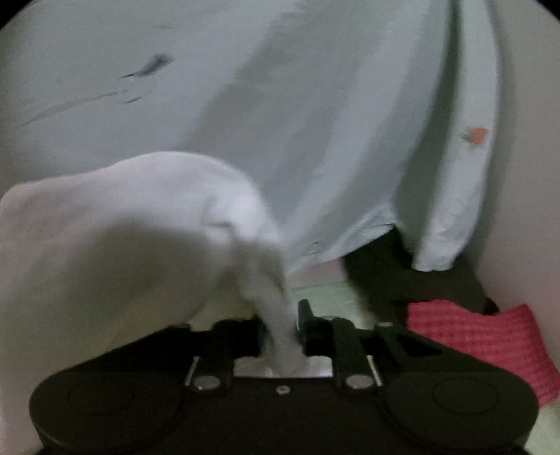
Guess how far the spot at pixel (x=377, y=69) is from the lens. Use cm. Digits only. 21.1
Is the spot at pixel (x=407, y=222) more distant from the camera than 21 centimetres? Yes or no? Yes.
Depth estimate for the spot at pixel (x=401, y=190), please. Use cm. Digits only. 36.9
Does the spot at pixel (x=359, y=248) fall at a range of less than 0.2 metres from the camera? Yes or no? No.
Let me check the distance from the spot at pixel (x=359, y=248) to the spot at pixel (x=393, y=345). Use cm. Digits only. 34.1
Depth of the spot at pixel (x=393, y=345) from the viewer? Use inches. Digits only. 2.8
